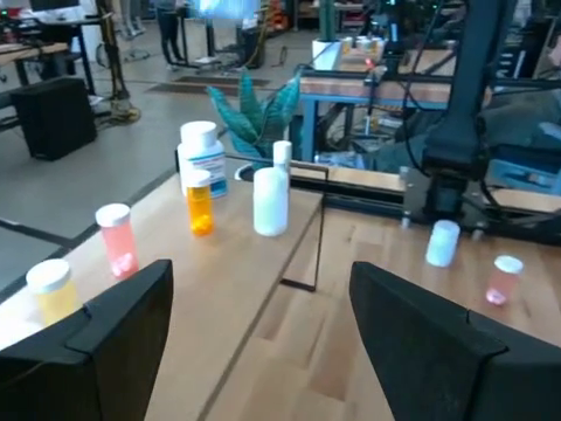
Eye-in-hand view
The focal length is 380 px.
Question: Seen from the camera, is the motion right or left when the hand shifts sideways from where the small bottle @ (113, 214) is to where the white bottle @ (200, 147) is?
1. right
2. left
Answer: 1

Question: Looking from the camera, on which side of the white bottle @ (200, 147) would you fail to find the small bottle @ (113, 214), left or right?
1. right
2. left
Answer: 1

